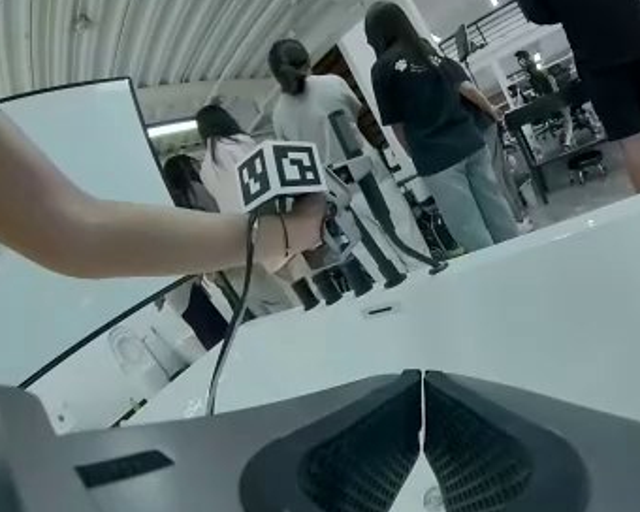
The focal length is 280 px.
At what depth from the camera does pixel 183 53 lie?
8.090 ft

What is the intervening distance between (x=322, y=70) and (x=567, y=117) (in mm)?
3129

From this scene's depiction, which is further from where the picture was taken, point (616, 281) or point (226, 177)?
point (226, 177)

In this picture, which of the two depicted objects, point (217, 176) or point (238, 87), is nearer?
point (217, 176)

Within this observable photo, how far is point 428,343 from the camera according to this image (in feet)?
1.691

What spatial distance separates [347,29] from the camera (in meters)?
2.720

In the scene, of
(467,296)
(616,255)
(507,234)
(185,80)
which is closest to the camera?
(616,255)

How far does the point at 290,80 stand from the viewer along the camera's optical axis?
3.527 ft

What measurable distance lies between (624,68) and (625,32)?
137 millimetres

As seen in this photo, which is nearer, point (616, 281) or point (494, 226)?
point (616, 281)

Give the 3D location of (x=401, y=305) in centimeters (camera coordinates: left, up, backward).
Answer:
(-15.7, -10.1, -54.2)

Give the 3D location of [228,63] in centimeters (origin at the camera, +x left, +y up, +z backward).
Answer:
(114.8, 208.0, -291.0)

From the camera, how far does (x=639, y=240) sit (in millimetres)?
227

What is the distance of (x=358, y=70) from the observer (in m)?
2.902

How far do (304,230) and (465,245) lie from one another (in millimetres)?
1040

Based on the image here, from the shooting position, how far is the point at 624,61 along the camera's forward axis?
469 mm

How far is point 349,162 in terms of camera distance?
1.261 ft

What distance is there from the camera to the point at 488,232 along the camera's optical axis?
111.9 cm

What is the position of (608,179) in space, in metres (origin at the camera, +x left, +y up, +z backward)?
(-2.178, 0.591, -1.383)

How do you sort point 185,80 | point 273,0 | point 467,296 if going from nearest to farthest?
1. point 467,296
2. point 273,0
3. point 185,80

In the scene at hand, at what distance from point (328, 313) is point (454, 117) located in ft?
2.999

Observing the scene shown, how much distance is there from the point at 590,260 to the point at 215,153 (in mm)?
1396

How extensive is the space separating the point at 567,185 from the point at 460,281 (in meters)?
2.424
